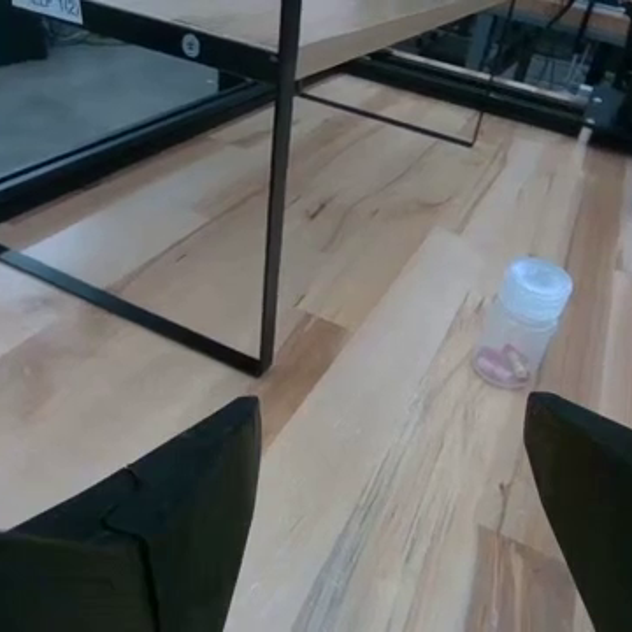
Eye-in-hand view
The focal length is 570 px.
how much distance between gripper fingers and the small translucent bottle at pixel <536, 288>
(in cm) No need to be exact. 18 cm
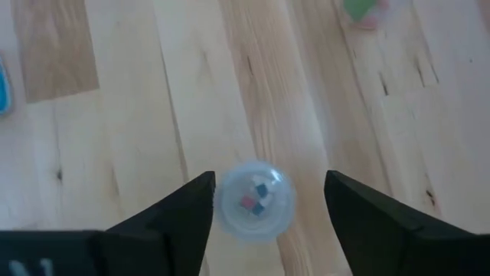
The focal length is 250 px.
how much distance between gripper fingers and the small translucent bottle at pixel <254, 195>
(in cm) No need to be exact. 4 cm
